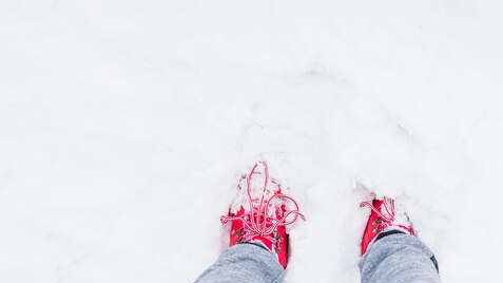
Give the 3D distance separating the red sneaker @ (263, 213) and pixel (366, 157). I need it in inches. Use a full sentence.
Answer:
The real-world distance between the red sneaker @ (263, 213) and pixel (366, 157) is approximately 8.3 in.
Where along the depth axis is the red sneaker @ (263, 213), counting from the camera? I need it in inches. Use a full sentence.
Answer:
The distance between the lens and the red sneaker @ (263, 213) is 44.3 in.
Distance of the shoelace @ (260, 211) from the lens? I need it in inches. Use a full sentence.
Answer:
The shoelace @ (260, 211) sits 44.4 in from the camera.
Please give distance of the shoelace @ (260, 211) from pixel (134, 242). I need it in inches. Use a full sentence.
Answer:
The straight-line distance between the shoelace @ (260, 211) and pixel (134, 242) is 8.4 in.
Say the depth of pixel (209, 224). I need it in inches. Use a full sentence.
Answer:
The scene depth at pixel (209, 224) is 43.3 in.
